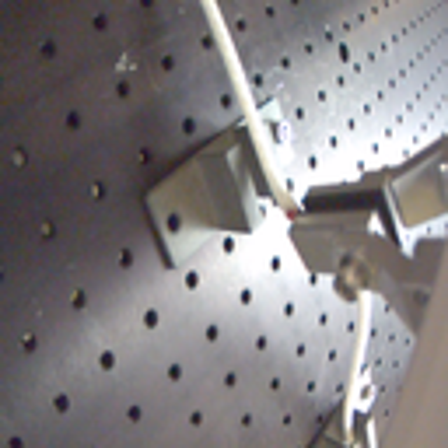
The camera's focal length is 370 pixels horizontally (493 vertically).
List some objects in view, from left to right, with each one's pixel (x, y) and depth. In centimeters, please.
- perforated metal panel: [103, 344]; 14.9 cm
- gray metal bracket: [222, 187]; 16.1 cm

